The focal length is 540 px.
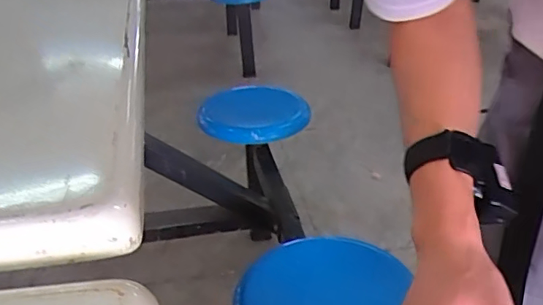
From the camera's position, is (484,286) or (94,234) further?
(94,234)

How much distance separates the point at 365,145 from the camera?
6.710 feet

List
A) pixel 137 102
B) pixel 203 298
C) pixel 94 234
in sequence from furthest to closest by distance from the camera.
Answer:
pixel 203 298, pixel 137 102, pixel 94 234

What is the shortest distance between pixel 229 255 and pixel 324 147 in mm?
760

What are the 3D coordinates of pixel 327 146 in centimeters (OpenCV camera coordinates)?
(21.7, -2.4, 210.2)

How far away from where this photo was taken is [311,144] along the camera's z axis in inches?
83.36

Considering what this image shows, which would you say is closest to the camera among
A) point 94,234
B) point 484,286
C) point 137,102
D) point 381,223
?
point 484,286

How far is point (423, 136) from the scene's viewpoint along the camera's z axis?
451 millimetres

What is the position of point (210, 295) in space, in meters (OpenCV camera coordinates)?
(-0.156, 0.370, 1.387)

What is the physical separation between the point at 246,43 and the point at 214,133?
142.3cm

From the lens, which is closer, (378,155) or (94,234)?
(94,234)

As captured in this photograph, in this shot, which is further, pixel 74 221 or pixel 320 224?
pixel 320 224

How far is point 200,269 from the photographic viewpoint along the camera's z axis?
1.402m

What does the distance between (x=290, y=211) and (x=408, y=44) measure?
0.685 meters

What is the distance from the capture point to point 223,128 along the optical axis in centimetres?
138.8

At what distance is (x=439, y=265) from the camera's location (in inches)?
14.98

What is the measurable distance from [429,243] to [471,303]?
66 millimetres

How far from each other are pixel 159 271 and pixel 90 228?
3.109 ft

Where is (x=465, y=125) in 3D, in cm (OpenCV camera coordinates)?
(16.6, -2.3, 45.6)

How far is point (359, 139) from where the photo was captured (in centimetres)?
209.7

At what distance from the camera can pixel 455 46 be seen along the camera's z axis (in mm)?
470

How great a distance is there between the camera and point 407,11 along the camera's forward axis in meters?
0.450

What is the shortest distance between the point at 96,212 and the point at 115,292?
0.076 m
